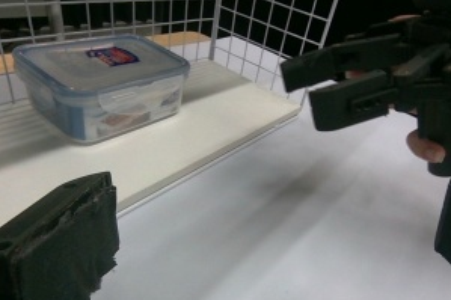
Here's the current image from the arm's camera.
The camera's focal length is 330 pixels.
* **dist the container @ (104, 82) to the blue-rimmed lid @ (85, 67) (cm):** 2.8
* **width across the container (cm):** 12.5
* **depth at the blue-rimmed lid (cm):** 25.6
